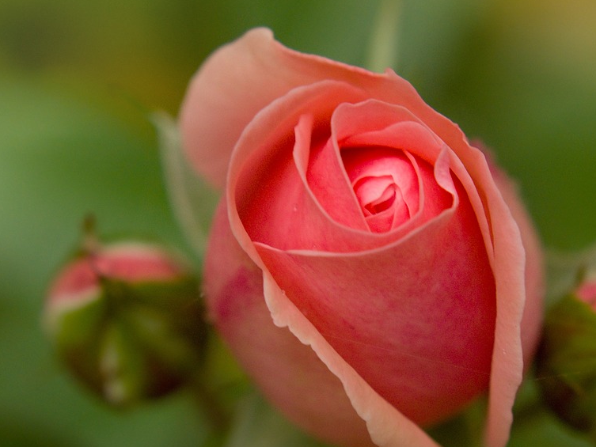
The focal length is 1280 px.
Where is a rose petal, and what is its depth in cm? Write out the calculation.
Pixel: (404, 312)
Edges: (258, 244), (491, 354)
Size in the image = √((491 − 258)² + (354 − 244)²) = 258 px
Actual size ≈ 2.2 cm
Distance from the camera = focal length × actual size / size in the image = 1280 × 2.2 / 258 = 10.9 cm
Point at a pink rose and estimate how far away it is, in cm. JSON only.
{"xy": [358, 250], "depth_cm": 10.5}
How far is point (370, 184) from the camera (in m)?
0.111
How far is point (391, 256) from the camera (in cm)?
10.4
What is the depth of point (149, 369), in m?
0.142
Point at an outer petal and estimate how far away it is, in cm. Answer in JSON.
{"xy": [303, 363], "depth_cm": 11.2}
